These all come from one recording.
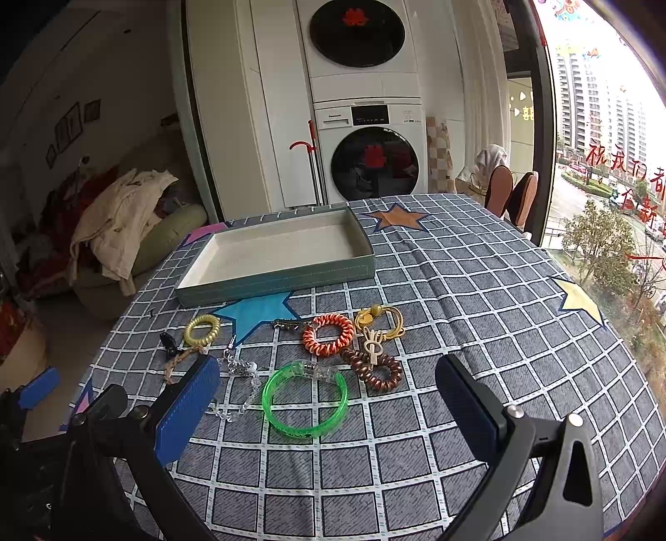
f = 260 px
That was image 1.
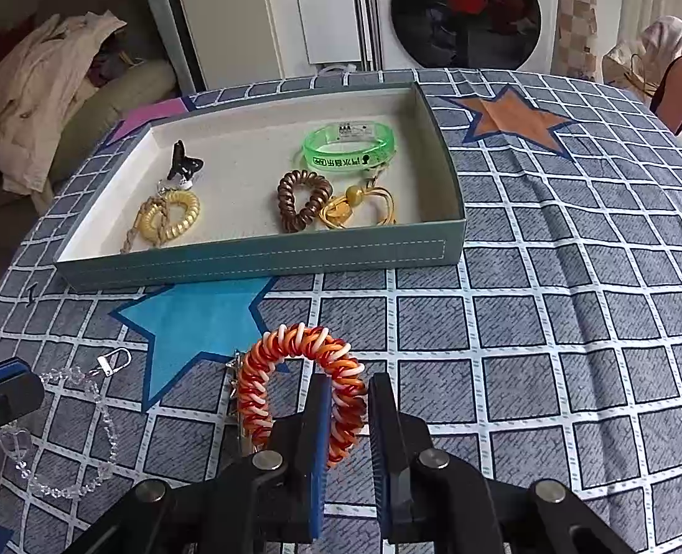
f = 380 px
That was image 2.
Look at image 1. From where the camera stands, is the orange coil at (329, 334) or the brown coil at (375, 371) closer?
the brown coil
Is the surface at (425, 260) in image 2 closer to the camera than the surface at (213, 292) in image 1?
yes
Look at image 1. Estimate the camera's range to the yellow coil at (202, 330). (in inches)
12.0 inches
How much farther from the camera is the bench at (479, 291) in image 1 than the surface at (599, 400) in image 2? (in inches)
5.3 inches
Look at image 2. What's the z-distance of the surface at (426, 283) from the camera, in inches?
8.7 inches
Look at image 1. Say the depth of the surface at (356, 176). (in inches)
53.0 inches
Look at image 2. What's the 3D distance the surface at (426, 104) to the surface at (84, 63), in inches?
43.8 inches
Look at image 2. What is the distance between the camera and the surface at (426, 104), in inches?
11.9 inches
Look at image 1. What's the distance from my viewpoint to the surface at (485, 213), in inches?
19.2 inches
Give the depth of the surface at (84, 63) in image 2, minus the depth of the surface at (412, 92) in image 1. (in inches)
-8.2 inches
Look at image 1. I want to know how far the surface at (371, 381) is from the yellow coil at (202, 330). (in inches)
8.9 inches
